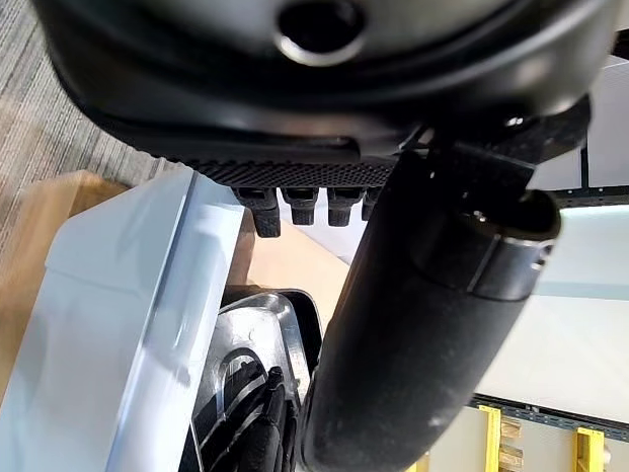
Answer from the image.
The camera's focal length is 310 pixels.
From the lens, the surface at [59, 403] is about 8.1 inches away.
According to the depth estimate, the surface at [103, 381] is 6.8 inches from the camera.
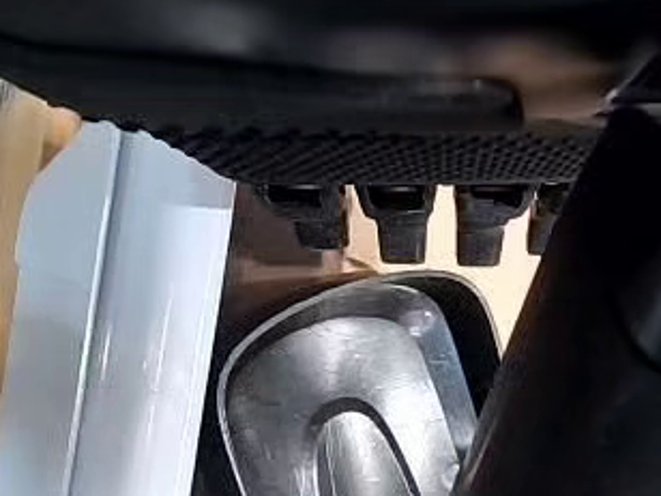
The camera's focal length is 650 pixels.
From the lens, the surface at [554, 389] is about 2.3 inches away.
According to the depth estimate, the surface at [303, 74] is 2.4 inches from the camera.
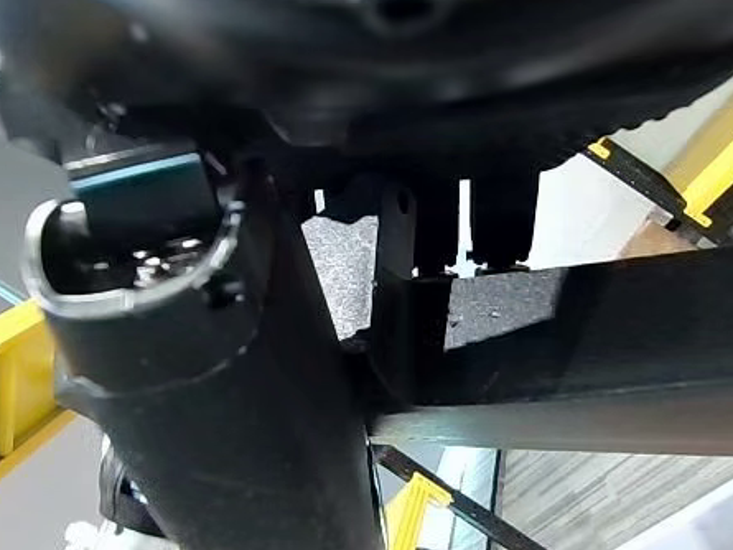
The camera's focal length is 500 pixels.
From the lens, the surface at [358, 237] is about 4.0 inches away.
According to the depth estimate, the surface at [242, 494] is 2.5 inches from the camera.
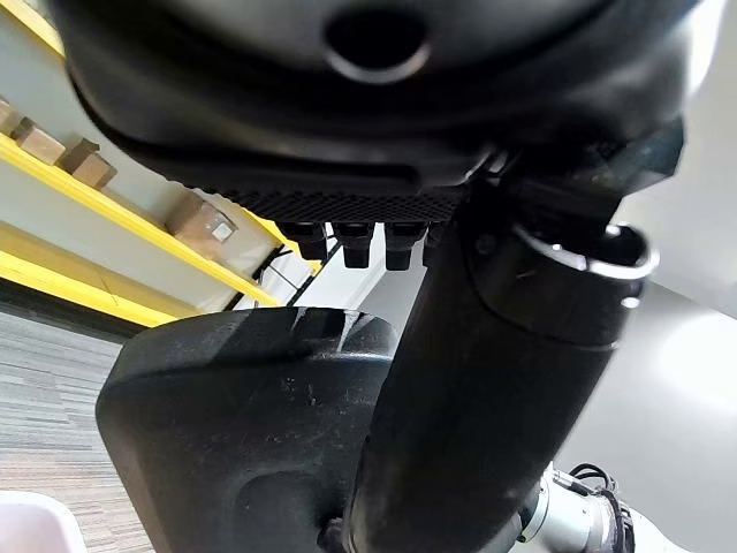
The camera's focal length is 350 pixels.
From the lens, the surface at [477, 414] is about 2.8 inches away.
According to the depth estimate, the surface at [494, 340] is 2.6 inches from the camera.
